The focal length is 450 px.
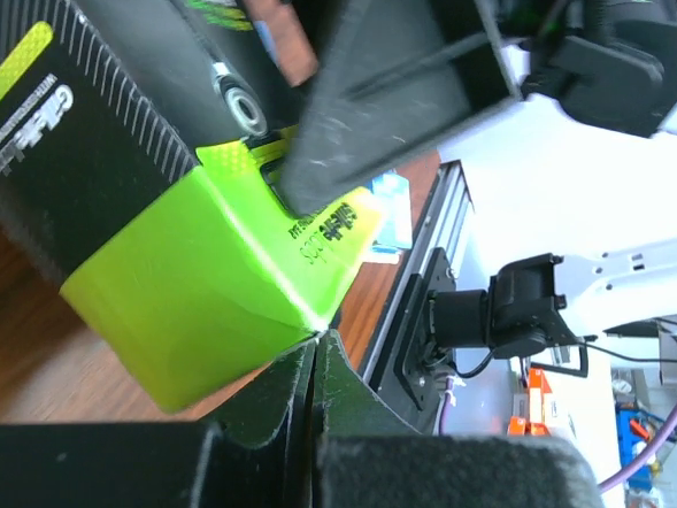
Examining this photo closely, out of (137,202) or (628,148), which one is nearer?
(137,202)

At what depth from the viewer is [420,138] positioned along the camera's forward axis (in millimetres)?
136

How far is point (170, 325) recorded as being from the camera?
11.3 centimetres

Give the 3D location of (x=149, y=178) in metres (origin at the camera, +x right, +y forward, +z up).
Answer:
(-0.044, 0.104, 0.017)

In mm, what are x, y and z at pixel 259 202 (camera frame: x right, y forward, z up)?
(-20, 115, 13)

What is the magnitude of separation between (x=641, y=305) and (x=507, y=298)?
4.29 inches

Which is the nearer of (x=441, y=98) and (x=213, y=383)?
(x=213, y=383)

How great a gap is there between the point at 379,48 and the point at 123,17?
6.7cm

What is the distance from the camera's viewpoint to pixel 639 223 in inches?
25.59

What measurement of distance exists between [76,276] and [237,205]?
0.04 m

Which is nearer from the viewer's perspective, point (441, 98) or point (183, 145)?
point (183, 145)

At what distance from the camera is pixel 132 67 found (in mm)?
102

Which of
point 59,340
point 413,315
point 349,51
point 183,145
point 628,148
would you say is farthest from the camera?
point 628,148

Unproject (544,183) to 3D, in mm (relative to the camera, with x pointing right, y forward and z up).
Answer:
(308, 667, 106)

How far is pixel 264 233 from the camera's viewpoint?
0.366 feet

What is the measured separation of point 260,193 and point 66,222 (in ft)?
0.16

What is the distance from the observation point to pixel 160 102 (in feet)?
0.34

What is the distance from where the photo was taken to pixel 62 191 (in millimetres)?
110

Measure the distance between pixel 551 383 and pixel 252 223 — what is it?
850mm

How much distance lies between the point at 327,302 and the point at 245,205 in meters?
0.03

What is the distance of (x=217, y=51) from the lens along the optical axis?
5.05 inches

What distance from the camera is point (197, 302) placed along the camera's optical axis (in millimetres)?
110

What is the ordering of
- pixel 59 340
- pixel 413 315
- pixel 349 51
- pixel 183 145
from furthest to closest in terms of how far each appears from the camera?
pixel 413 315, pixel 59 340, pixel 349 51, pixel 183 145
